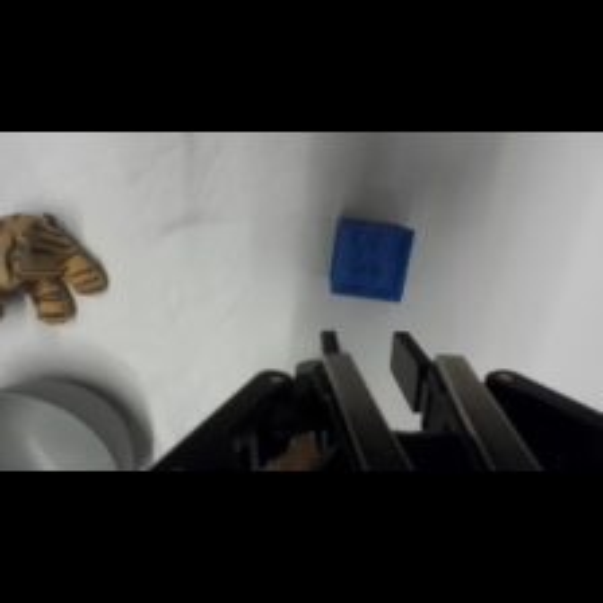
Suppose the small tan toy near (47, 267) is dragged straight away from the blue cube near (372, 259). Which way does it move in the camera's view, left or right?
left
Seen from the camera, in which direction would pushing the blue cube near (372, 259) sideways first bring it nearer to the small tan toy near (47, 267): right or left?
left
